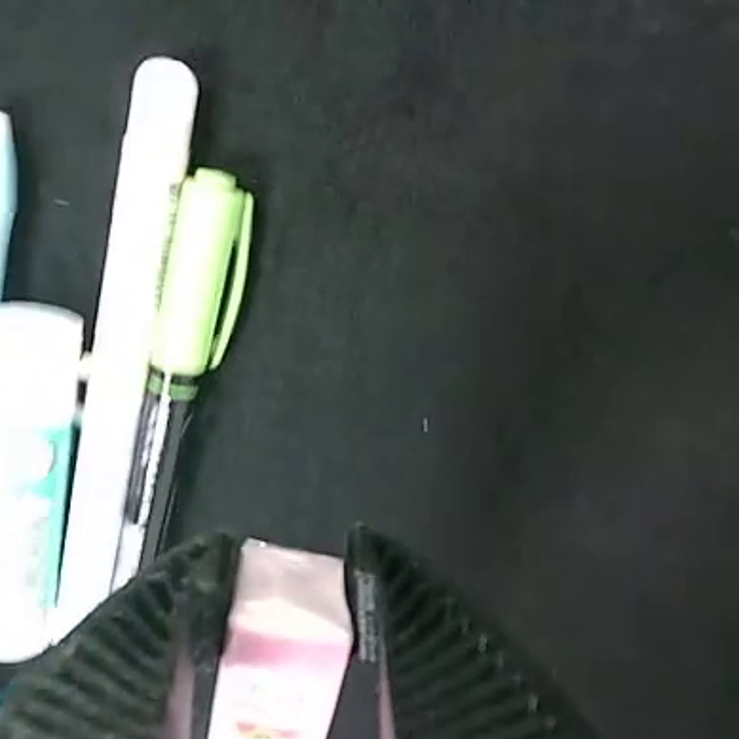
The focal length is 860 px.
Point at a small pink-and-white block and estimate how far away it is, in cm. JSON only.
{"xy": [270, 730], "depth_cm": 13.0}
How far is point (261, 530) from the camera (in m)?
0.209
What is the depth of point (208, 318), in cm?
18.3
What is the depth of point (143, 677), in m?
0.101
